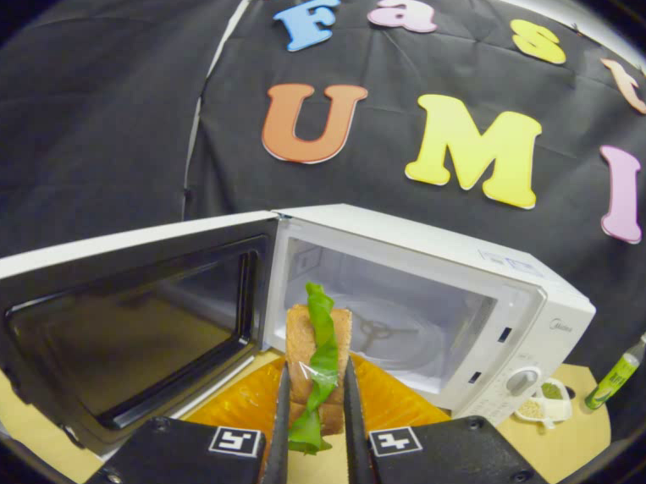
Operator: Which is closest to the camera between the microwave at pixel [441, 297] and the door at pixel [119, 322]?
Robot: door
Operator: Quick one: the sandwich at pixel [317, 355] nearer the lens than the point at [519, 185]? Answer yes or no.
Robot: yes
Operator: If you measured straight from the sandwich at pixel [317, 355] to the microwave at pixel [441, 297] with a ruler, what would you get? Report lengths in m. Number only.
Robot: 0.492
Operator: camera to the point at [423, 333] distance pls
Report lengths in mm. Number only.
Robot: 457
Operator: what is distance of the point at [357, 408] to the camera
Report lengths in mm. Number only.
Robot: 84
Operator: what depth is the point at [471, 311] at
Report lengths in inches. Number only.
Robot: 14.1
